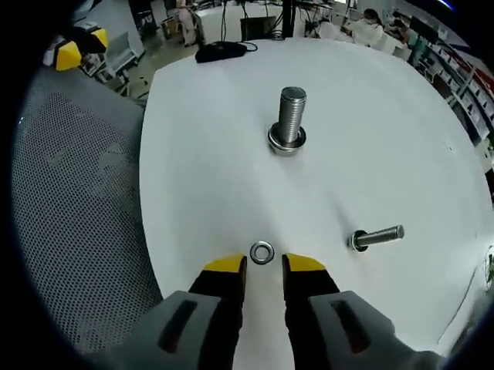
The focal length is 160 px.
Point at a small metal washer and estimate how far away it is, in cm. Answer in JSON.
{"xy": [261, 244], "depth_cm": 12.8}
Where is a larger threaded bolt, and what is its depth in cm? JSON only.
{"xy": [287, 136], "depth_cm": 13.9}
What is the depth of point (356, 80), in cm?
22.7
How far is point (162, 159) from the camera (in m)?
0.165
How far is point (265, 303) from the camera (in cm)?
10.8
